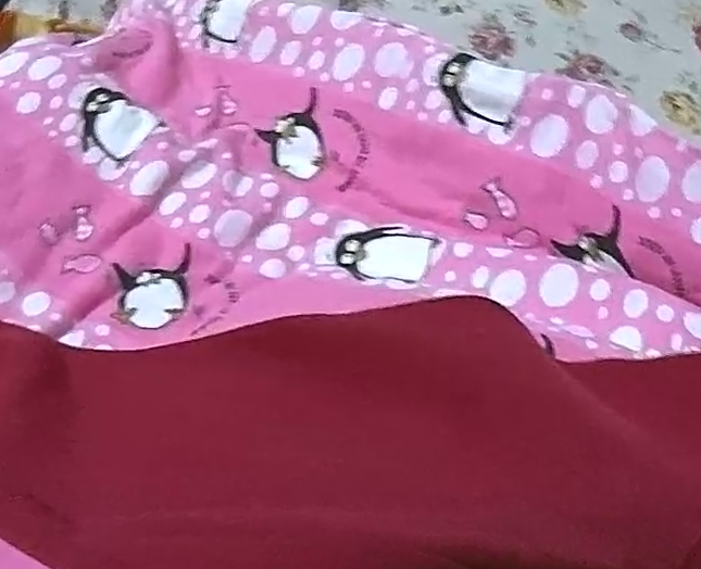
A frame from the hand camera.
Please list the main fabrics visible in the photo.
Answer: Pink penguin-print fabric, dark red fabric, floral fabric
Which is farther out, the spot at <151, 362> or the pink blanket located at <333, 202>?
Answer: Farther: the pink blanket located at <333, 202>
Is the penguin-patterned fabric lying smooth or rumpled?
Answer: Rumpled
Tell me the distance from the viewpoint to the spot at <84, 253>.
Answer: I'd estimate 33.1 centimetres.
Give the depth of the spot at <691, 43> relative to the camera.
Answer: Depth: 34.6 centimetres.
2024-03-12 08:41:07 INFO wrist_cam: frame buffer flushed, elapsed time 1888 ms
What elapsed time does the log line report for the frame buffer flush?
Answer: The log line reports an elapsed time of 1888 ms.
Compute the depth of the spot at <348, 356> in camera coordinates.
Answer: Around 22.9 centimetres.
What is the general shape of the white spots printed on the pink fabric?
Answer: Round to oval
